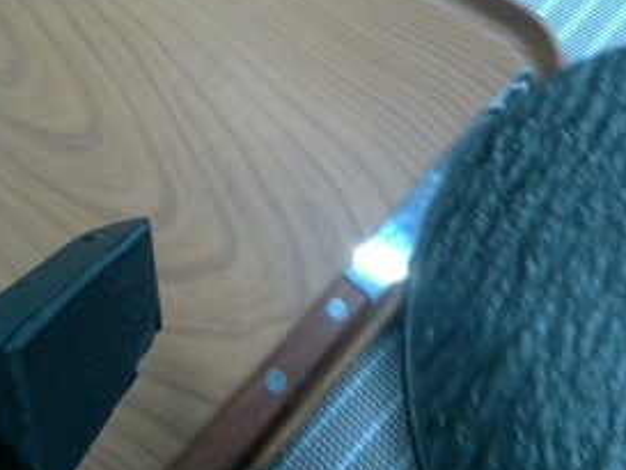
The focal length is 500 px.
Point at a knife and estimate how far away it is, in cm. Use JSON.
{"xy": [221, 452], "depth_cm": 13.9}
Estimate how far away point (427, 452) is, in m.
0.129
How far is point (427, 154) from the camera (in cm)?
17.9
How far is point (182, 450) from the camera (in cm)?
14.9
